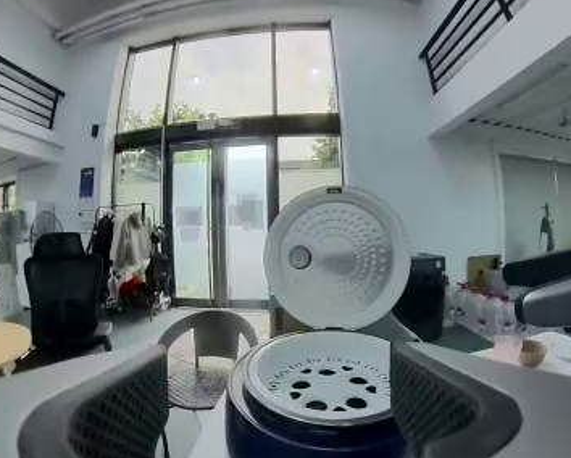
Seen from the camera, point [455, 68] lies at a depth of two hundred seventy-five centimetres.
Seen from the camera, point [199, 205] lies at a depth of three hundred ninety-two centimetres.
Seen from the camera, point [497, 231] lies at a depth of three hundred thirty-one centimetres.
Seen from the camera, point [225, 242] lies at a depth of three hundred eighty-eight centimetres.
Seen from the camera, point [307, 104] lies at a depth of three hundred eighty-five centimetres.
